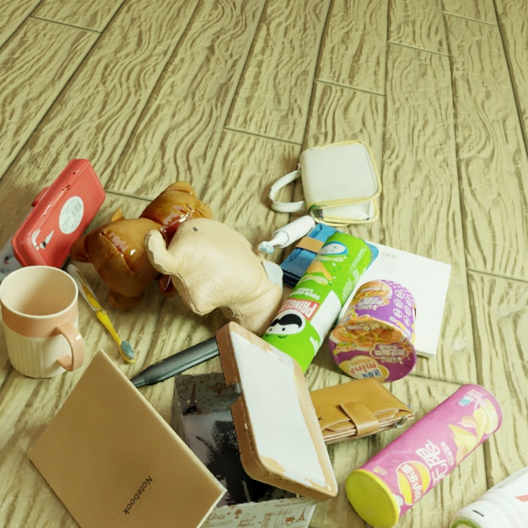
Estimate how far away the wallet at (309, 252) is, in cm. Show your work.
Opposite edges: (283, 281), (378, 250)
Real size: about 14.4 cm
Size in pixels = sqrt((378 - 283)^2 + (281 - 250)^2) = 100 px
Focal length: about 770 px
Distance = focal length * real size / size in pixels = 770 * 14.4 / 100 = 110.9 cm
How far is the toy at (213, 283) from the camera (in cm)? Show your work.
Opposite edges: (151, 230), (267, 328)
Real size: about 18.8 cm
Size in pixels = sqrt((267 - 151)^2 + (328 - 230)^2) = 152 px
Distance = focal length * real size / size in pixels = 770 * 18.8 / 152 = 95.2 cm
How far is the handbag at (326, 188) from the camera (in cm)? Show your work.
Opposite edges: (269, 191), (381, 190)
Real size: about 18.1 cm
Size in pixels = sqrt((381 - 269)^2 + (191 - 190)^2) = 112 px
Distance = focal length * real size / size in pixels = 770 * 18.1 / 112 = 124.4 cm
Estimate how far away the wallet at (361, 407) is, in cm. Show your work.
Opposite edges: (322, 433), (412, 411)
Real size: about 10.9 cm
Size in pixels = sqrt((412 - 322)^2 + (433 - 411)^2) = 93 px
Distance = focal length * real size / size in pixels = 770 * 10.9 / 93 = 90.2 cm
